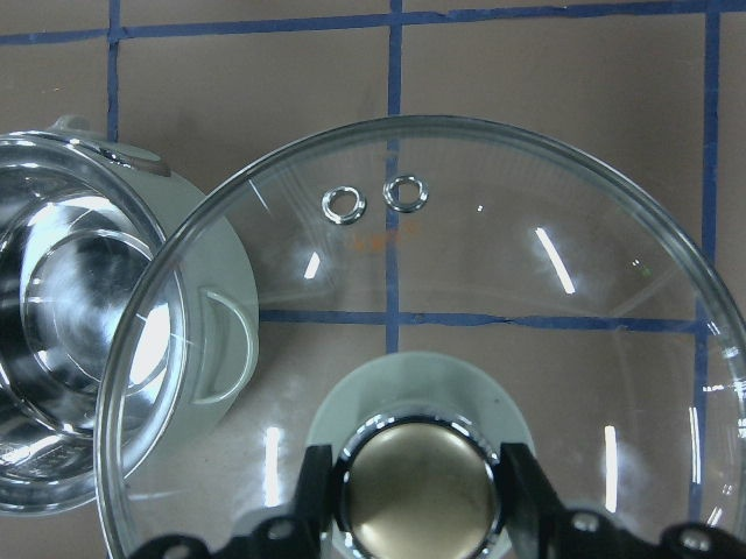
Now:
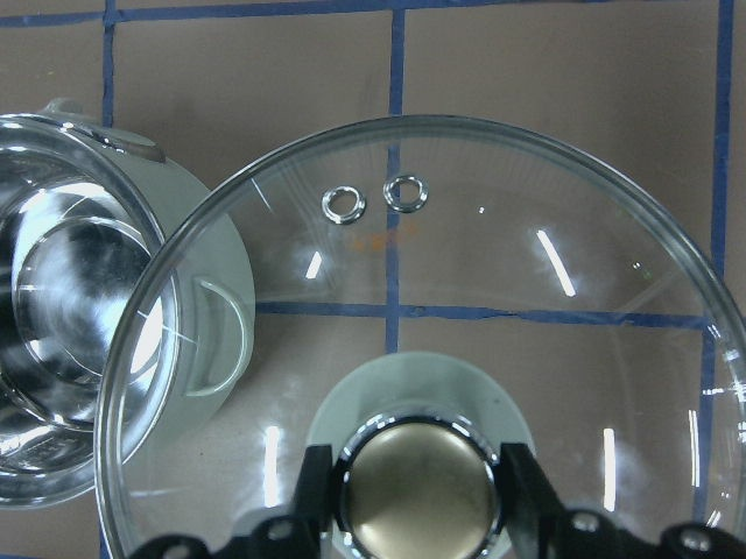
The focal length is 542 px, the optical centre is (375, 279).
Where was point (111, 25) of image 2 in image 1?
[115, 42]
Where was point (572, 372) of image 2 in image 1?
[569, 376]
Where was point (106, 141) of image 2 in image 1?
[113, 157]
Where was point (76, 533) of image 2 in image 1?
[83, 541]
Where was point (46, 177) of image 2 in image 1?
[53, 191]
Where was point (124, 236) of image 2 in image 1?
[130, 248]
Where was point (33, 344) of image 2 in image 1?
[41, 354]
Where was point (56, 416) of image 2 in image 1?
[65, 425]
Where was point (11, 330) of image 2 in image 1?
[19, 341]
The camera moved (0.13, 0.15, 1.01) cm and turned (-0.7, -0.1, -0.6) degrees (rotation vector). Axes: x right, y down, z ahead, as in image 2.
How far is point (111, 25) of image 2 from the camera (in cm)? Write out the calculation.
In image 1: (115, 42)
Lens distortion: small
Corrected for the turn = (115, 42) rotated by (0.7, 0.1, 0.6) degrees = (117, 32)
Parallax in y = 32 - 25 = 7 px, too small to triangulate
Estimated depth ~ 44.8 cm
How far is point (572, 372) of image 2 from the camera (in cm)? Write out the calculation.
In image 1: (569, 376)
Lens distortion: small
Corrected for the turn = (569, 376) rotated by (0.7, 0.1, 0.6) degrees = (569, 371)
Parallax in x = 569 - 572 = -3 px, too small to triangulate
Estimated depth ~ 40.5 cm
